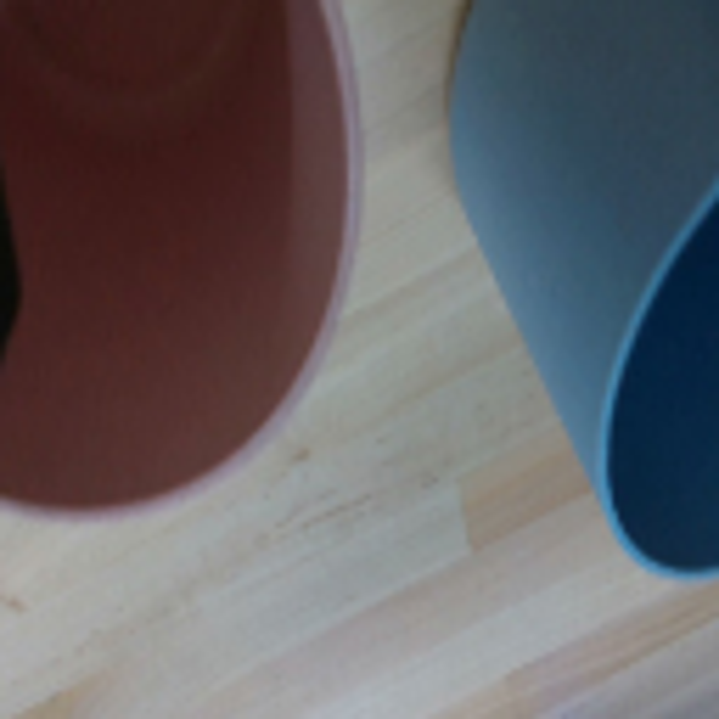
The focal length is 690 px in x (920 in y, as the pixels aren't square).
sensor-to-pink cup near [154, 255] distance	14.3 cm
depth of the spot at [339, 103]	9.3 cm
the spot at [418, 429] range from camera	25.9 cm
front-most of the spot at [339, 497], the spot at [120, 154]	the spot at [120, 154]
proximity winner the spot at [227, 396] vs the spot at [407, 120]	the spot at [227, 396]
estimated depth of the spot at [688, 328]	19.5 cm
